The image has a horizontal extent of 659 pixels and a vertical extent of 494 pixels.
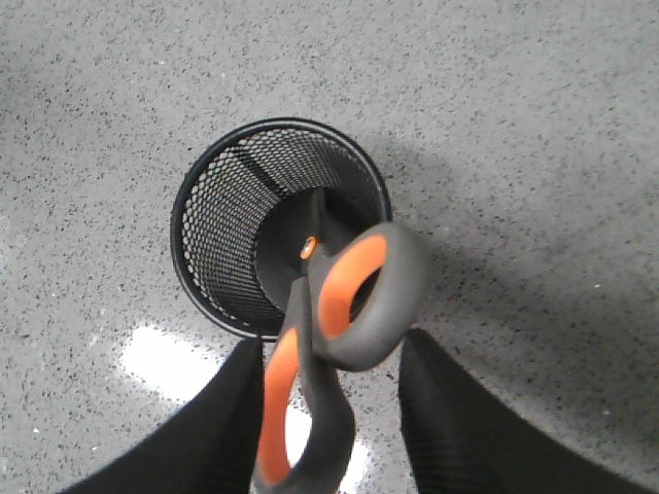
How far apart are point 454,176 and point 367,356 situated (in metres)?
0.20

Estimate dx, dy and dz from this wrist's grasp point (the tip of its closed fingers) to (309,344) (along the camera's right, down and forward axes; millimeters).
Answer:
(-7, -5, 8)

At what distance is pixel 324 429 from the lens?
0.344 feet

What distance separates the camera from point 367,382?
0.27 meters

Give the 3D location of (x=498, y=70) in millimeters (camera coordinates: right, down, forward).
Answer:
(95, -95, 291)

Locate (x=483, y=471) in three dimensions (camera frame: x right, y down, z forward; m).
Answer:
(0.019, 0.029, 0.063)

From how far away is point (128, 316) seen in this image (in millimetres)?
300

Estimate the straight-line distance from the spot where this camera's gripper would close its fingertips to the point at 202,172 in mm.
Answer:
122

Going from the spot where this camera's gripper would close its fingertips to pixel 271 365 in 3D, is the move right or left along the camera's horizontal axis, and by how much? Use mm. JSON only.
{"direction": "left", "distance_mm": 18}

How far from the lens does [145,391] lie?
29.0 cm

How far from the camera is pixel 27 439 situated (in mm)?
295

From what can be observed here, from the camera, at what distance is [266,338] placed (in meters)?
0.19

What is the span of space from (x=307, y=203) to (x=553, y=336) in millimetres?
148

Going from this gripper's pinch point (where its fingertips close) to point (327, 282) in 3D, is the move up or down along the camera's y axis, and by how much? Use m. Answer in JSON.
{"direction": "up", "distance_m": 0.020}

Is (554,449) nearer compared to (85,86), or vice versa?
(554,449)

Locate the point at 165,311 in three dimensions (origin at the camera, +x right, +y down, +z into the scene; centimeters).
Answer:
(-9.9, 4.4, 29.7)

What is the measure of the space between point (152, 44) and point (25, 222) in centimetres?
14.1

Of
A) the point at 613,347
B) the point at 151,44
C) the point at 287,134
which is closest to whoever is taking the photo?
the point at 287,134

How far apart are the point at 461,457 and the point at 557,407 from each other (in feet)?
0.69

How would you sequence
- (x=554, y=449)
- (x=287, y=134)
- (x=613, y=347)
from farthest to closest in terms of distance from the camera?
(x=613, y=347)
(x=287, y=134)
(x=554, y=449)

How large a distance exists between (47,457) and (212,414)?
27.3 cm

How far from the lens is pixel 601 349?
254 mm

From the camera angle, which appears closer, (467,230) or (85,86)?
(467,230)

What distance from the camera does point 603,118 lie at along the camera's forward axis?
27.6cm

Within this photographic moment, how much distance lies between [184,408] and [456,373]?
0.05 metres

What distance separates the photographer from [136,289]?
30.3 cm

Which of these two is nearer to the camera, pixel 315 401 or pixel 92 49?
pixel 315 401
